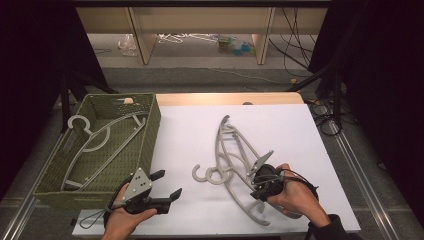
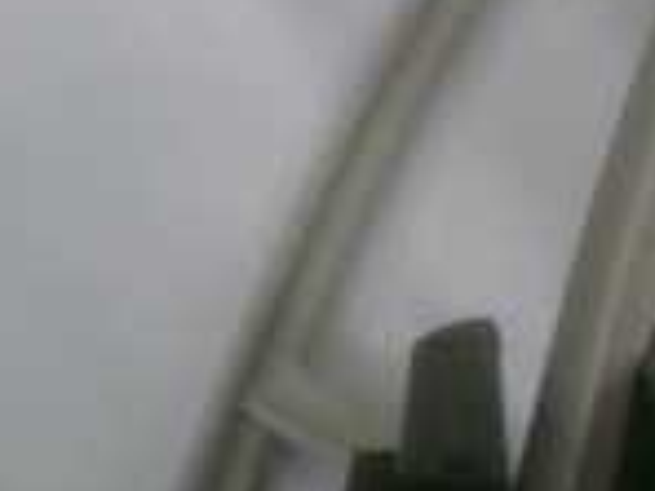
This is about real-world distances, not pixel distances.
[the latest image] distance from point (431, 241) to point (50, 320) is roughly 6.5 cm
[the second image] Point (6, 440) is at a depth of 16.6 cm.
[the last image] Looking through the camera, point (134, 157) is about 16.8 cm away.
